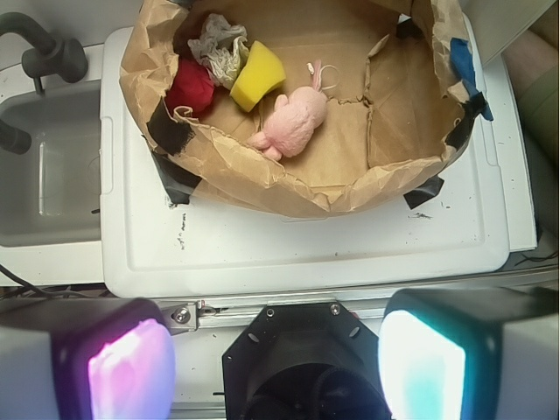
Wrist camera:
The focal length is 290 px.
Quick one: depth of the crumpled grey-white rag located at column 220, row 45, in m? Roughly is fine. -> 0.25 m
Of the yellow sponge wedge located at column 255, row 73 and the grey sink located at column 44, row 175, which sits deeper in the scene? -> the grey sink
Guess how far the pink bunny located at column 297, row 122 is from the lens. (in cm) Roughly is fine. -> 24 cm
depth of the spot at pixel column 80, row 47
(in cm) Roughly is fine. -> 30 cm
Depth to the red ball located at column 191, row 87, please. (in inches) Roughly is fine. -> 10 in
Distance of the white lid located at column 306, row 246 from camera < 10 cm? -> no
